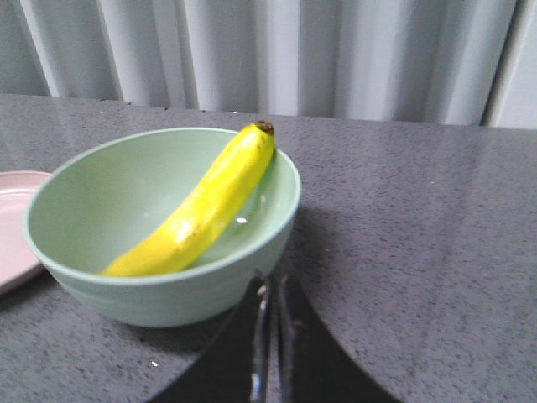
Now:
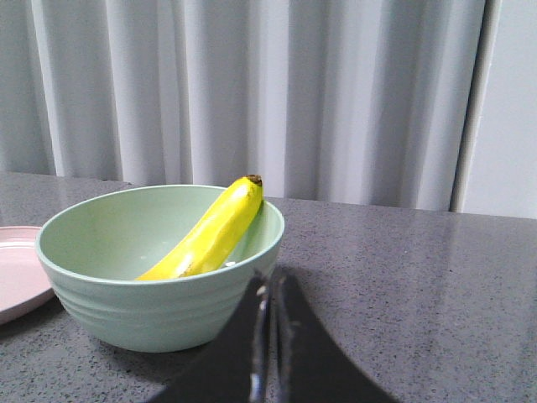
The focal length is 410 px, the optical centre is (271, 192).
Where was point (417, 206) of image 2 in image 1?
[447, 120]
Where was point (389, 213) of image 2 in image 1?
[415, 132]
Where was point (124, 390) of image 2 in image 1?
[139, 363]
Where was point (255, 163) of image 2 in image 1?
[265, 73]
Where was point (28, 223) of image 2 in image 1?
[27, 162]
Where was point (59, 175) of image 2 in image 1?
[53, 95]
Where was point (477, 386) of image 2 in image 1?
[504, 350]
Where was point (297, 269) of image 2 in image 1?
[314, 209]
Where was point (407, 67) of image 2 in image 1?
out of view
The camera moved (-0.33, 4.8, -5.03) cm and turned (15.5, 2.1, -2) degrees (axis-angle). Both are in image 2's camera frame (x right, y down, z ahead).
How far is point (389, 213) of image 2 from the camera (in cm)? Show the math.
Match in image 1: (415, 132)
Lens distortion: small
Corrected for the turn = (415, 132) rotated by (-15.5, -2.1, 2) degrees = (398, 248)
Shift in y = 248 - 213 = 35 px
Pixels from centre = 248 - 192 = 56 px
Depth = (focal length * move down - pixels from centre * move ahead) / shift = (410 * 4.8 - 56 * (-5.03)) / 35 = (1968 - (-281.68)) / 35 = 2249.68 / 35 = 64.3 cm
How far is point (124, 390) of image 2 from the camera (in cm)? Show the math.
Match in image 1: (139, 363)
Lens distortion: small
Corrected for the turn = (139, 363) rotated by (-15.5, -2.1, 2) degrees = (88, 511)
Shift in y = 511 - 390 = 121 px
Pixels from centre = 511 - 192 = 319 px
Depth = (focal length * move down - pixels from centre * move ahead) / shift = (410 * 4.8 - 319 * (-5.03)) / 121 = (1968 - (-1604.57)) / 121 = 3572.57 / 121 = 29.5 cm
